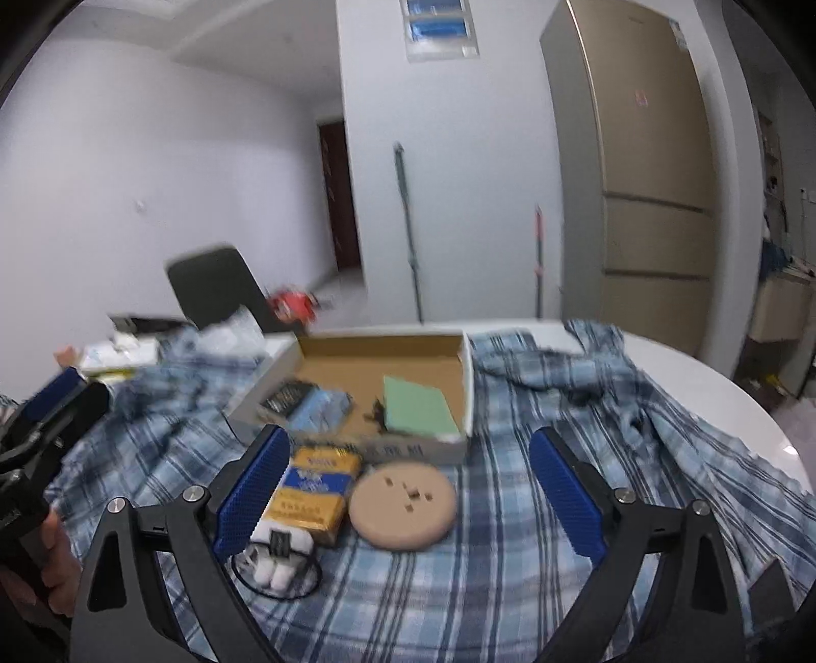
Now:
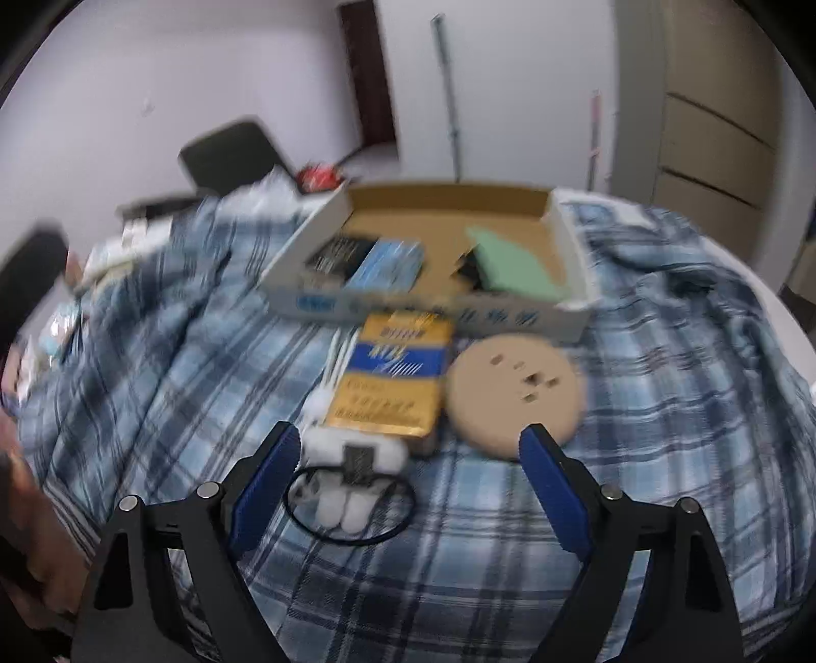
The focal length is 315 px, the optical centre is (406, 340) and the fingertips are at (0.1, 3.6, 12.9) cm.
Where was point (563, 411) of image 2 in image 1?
[434, 517]
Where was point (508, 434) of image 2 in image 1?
[388, 533]
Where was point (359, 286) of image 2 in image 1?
[297, 426]
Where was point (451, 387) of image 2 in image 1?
[351, 500]
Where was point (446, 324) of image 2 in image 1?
[354, 456]
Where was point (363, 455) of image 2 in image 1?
[282, 537]
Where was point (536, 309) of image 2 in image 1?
[421, 444]
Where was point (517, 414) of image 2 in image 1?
[398, 520]
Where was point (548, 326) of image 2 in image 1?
[433, 454]
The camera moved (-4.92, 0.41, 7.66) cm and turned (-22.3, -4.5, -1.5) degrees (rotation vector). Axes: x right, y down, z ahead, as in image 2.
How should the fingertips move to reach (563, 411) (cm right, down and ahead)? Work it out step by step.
Match in image 1: (434, 517)
Lens distortion: too large to triangulate
Estimated depth: about 14.8 cm
Right of the camera: about 8.3 cm
Down from the camera: about 3.7 cm
Offset = (right, down, depth) - fingertips = (8.3, 3.7, 14.8) - (0.1, 3.6, 12.9) = (8.2, 0.1, 1.9) cm
Between the fingers? no
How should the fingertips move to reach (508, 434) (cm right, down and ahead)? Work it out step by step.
Match in image 1: (388, 533)
Lens distortion: too large to triangulate
Estimated depth: about 14.6 cm
Right of the camera: about 5.1 cm
Down from the camera: about 4.7 cm
Offset = (right, down, depth) - fingertips = (5.1, 4.7, 14.6) - (0.1, 3.6, 12.9) = (5.0, 1.1, 1.7) cm
Between the fingers? maybe
